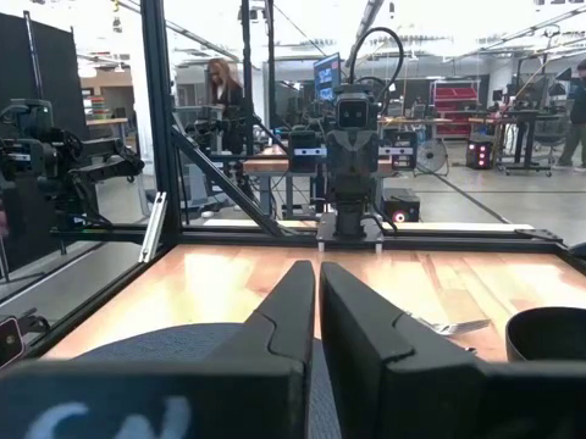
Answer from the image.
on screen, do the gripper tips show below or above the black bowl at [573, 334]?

The gripper tips appear above the black bowl at [573, 334] in the 2D image.

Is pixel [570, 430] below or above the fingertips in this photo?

In the photo, pixel [570, 430] is below the fingertips.

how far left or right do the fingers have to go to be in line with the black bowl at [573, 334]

The lateral shift required before the jaws line up with the black bowl at [573, 334] is 29.2 cm right.

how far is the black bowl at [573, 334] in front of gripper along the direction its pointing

Along the tool axis, the black bowl at [573, 334] sits beyond the tool tip by 23.9 cm.

